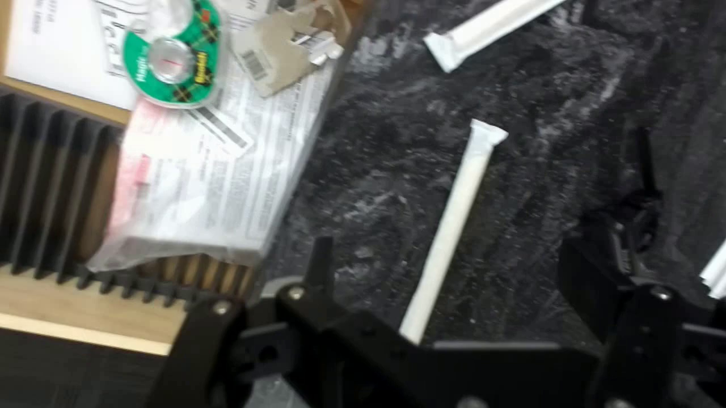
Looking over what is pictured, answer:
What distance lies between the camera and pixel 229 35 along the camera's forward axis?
347 millimetres

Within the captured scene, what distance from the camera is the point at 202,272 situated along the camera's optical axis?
1.344ft

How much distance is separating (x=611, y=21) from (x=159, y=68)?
325 millimetres

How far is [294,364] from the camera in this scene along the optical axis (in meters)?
0.116

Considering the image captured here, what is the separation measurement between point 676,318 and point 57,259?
1.450ft

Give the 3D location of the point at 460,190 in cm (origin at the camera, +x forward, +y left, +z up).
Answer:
(27.5, -6.2, 1.0)

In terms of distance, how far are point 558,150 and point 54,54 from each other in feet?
1.286

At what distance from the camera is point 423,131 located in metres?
0.263

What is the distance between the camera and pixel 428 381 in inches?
2.94

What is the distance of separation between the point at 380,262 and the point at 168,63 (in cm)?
23.1

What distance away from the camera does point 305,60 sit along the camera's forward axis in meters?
0.366

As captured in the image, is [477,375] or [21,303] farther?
[21,303]

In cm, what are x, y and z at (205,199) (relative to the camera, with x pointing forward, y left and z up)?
(36.2, 14.0, 0.5)

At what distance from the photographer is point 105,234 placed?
0.374 m

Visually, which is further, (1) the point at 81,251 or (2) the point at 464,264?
(1) the point at 81,251

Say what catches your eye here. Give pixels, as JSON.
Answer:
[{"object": "clear bag", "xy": [198, 192]}]

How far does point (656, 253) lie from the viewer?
0.345 m
